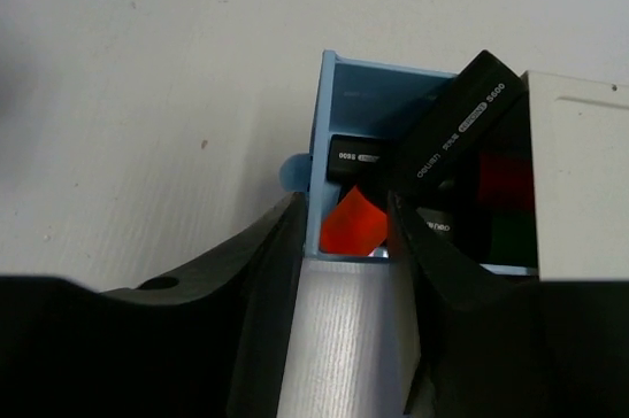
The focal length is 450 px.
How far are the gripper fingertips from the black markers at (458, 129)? The fingertips are 5.2 cm from the black markers at (458, 129).
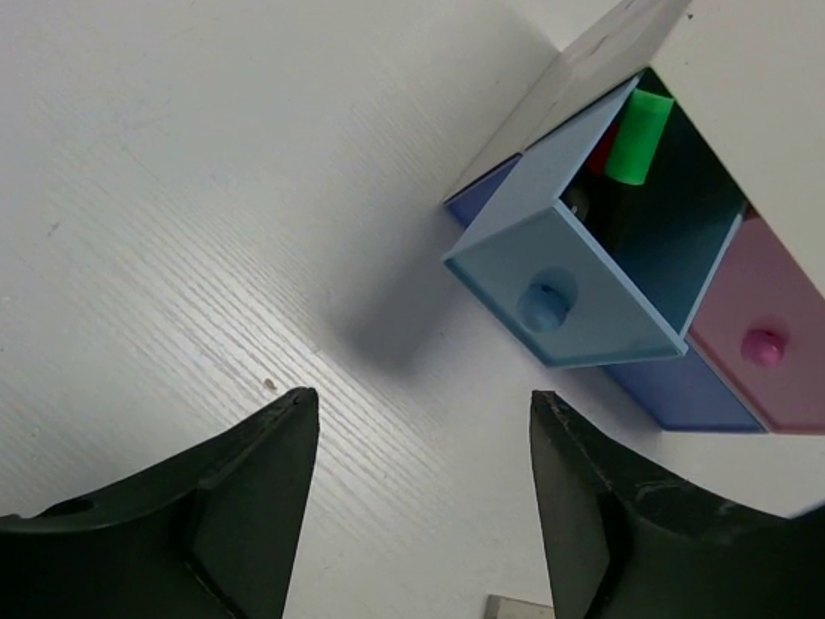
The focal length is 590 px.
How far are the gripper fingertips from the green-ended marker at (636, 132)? The fingertips are 13.7 cm from the green-ended marker at (636, 132).
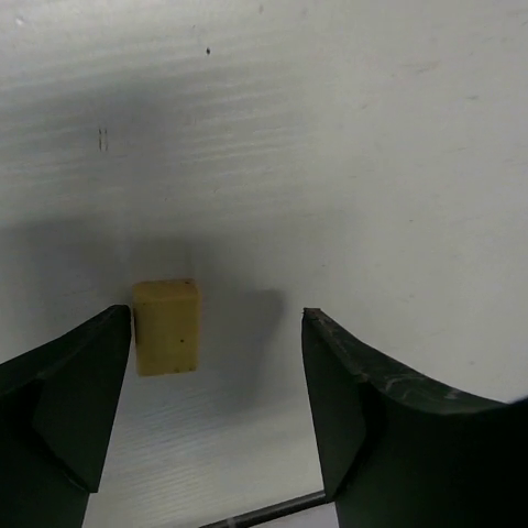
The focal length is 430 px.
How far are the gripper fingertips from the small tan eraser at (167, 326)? The fingertips are 1.6 cm from the small tan eraser at (167, 326).
